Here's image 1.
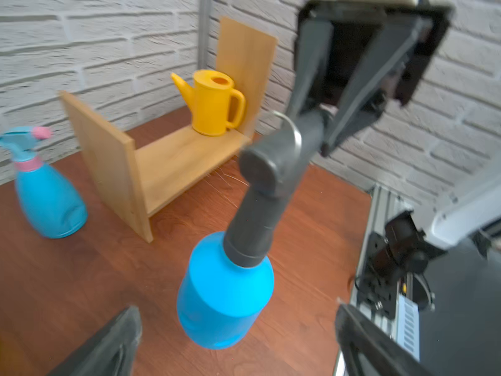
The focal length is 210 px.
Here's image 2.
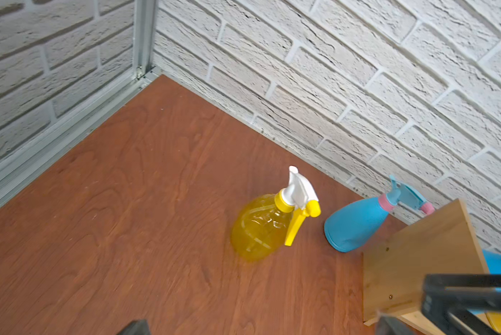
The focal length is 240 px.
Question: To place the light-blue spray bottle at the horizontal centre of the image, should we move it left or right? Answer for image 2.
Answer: Left

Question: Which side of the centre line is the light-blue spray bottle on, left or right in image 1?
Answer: Left

